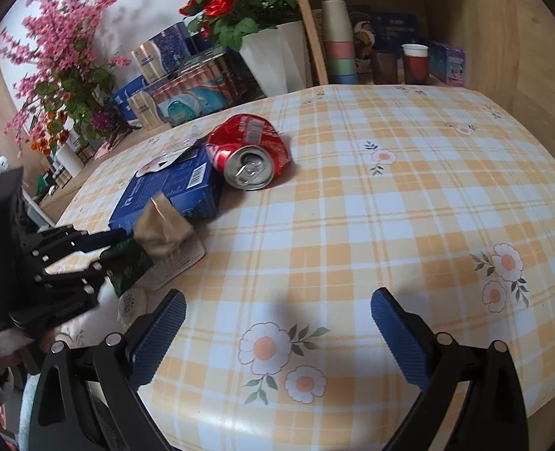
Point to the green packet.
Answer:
(129, 262)

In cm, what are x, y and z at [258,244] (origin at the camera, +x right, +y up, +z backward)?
(-1.7, -1.7, -20.5)

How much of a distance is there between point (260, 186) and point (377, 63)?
0.46m

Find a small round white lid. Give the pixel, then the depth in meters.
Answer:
(133,305), 0.181 meters

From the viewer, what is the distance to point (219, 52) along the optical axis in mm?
514

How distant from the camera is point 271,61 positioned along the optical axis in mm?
414

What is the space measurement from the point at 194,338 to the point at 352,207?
176mm

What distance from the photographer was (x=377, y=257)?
0.541 ft

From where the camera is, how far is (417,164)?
0.711 feet

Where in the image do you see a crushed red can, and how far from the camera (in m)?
[249,152], 0.217 m

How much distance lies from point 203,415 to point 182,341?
6.4cm

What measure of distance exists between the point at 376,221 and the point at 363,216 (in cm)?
1.2

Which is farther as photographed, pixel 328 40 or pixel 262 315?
pixel 328 40

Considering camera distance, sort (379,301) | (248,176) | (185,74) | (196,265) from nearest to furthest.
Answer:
(379,301) → (196,265) → (248,176) → (185,74)

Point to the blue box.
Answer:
(170, 185)

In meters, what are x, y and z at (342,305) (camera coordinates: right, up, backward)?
(0.045, -0.056, -0.150)

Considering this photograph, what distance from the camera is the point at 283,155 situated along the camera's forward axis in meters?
0.25

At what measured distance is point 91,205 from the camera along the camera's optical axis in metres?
0.40

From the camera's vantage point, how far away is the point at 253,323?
15.8 cm

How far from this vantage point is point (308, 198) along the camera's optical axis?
22.5cm

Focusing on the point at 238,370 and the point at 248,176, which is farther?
the point at 248,176
